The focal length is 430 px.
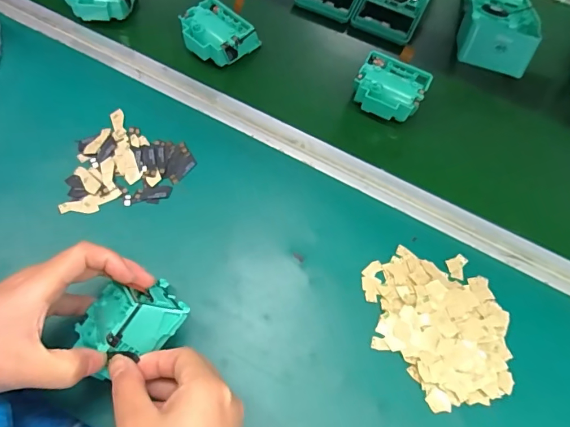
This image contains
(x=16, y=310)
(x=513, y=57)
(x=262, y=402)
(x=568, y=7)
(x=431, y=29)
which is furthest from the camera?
(x=568, y=7)

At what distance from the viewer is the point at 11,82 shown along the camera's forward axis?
0.453 m

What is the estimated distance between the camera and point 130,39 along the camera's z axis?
1.704 feet

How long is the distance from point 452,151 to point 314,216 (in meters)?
0.186

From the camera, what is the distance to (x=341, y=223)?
429 millimetres

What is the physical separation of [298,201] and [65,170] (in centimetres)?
23.9

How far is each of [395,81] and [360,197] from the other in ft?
0.473

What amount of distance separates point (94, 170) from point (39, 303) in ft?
0.606

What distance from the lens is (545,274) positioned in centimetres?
43.6

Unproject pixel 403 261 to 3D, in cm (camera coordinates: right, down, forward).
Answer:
(11.0, 4.3, 42.2)

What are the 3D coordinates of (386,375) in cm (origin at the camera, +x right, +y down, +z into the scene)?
(8.3, 13.5, 37.9)

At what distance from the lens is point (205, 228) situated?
409mm

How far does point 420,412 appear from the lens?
371 millimetres

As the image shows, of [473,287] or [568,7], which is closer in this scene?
[473,287]

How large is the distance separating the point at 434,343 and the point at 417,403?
0.165ft

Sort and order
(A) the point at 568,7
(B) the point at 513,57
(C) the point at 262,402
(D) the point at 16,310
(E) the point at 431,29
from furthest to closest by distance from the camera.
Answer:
(A) the point at 568,7 → (E) the point at 431,29 → (B) the point at 513,57 → (C) the point at 262,402 → (D) the point at 16,310

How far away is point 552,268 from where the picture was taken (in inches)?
17.29

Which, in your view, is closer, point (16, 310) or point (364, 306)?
point (16, 310)

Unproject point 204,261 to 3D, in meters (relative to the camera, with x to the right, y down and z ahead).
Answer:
(-0.076, 0.043, 0.394)

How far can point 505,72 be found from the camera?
526 millimetres

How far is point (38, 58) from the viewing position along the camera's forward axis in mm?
463

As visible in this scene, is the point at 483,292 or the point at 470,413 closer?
the point at 470,413

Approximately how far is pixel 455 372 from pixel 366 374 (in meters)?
0.073
